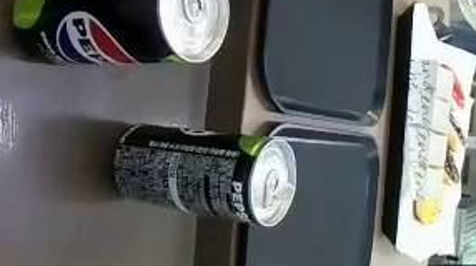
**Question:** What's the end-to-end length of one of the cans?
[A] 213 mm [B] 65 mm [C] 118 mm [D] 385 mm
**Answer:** C

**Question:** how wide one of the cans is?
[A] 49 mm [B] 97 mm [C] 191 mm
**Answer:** A

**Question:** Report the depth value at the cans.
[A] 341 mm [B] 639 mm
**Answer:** A

